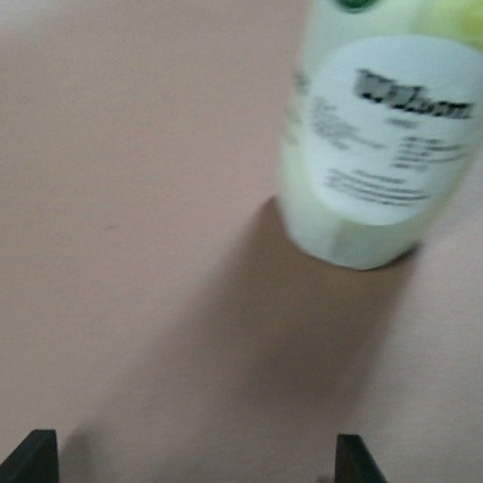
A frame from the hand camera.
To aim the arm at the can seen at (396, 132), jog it 62 mm right and 110 mm up.
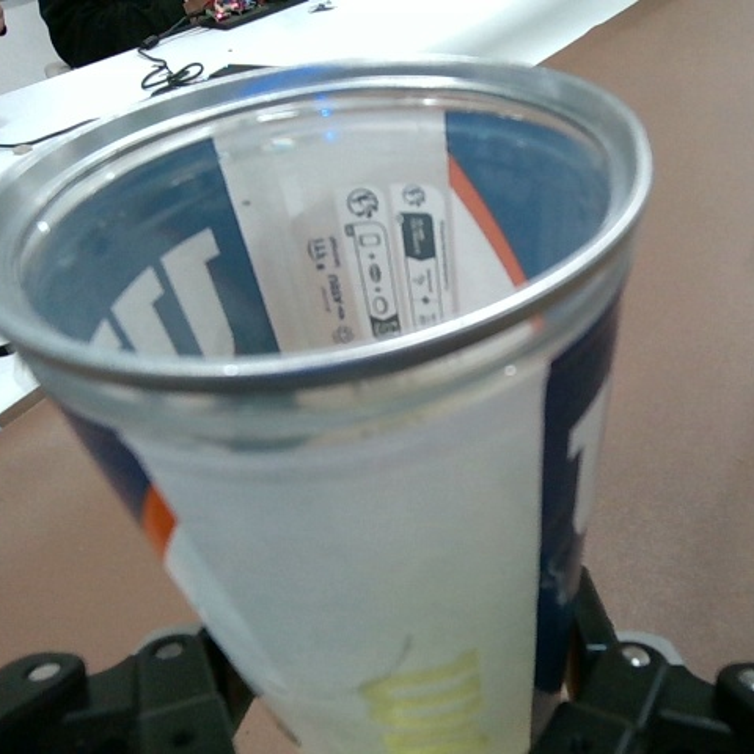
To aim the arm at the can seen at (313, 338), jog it 26 mm left and 74 mm up.
